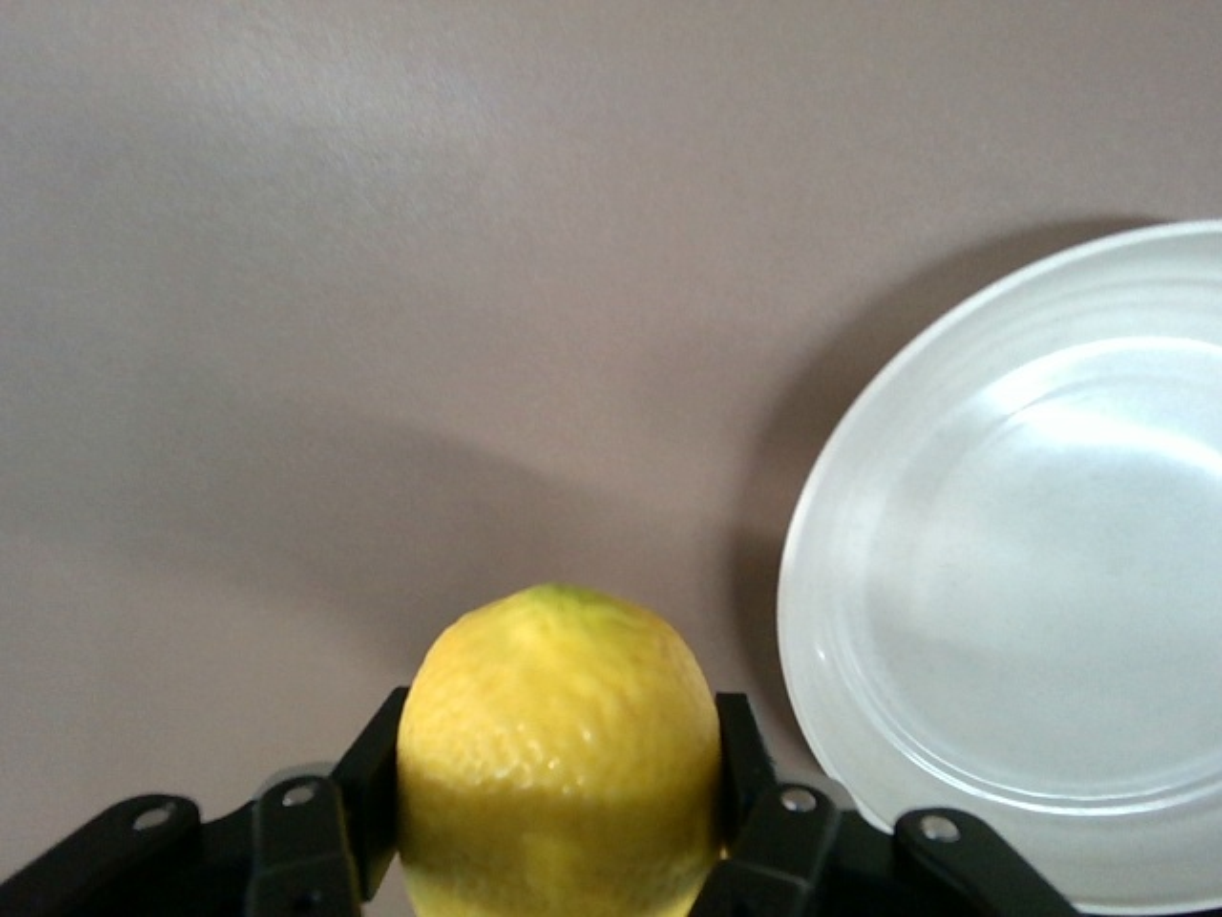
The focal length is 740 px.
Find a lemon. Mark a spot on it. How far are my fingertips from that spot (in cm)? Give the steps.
Where the fingertips would meet: pixel (570, 746), depth ≈ 16.4 cm
Lemon: pixel (562, 746), depth ≈ 11.8 cm
Forward = object depth − fingertip depth = 11.8 − 16.4 = -4.6 cm
Right of the fingertips ≈ 0.2 cm
Down from the fingertips ≈ -1.8 cm
Total distance = √(forward² + right² + down²) = √((-4.6)² + 0.2² + (-1.8)²) = 4.9 cm
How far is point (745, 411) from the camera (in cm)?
21.7
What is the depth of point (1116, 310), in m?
0.192
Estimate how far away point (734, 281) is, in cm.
20.8
